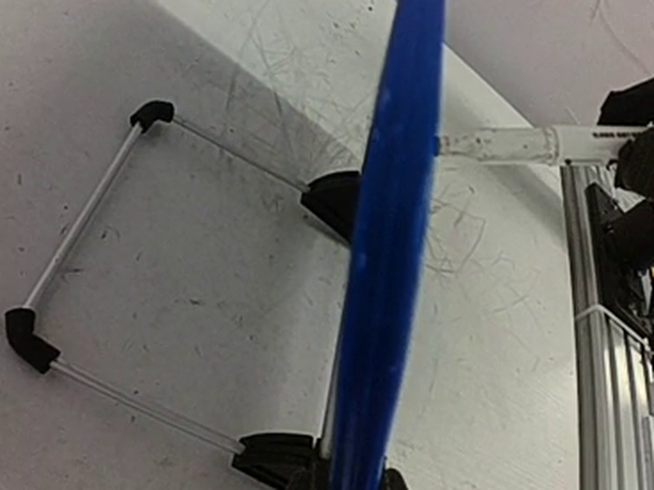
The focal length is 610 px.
### The spot at (31, 287) and the spot at (223, 293): which of them is farther from the lens?
The spot at (223, 293)

### Can you measure the spot at (31, 287) to the spot at (642, 6), in millimetres? No need to be exact.
643 millimeters

### Is the spot at (309, 289) nearer the camera than the spot at (642, 6), or is it the reverse?
The spot at (309, 289)

### Camera-to-spot at (132, 421) range, in millimetres? No need to be exact.
220 millimeters

### How far away from the viewer does the spot at (334, 314) sit, in millimetres? No need to be exact.
319 millimeters

### How far away does the spot at (81, 376) sit from the point where this was shot, in millimetres? No need to be exact.
216 millimeters

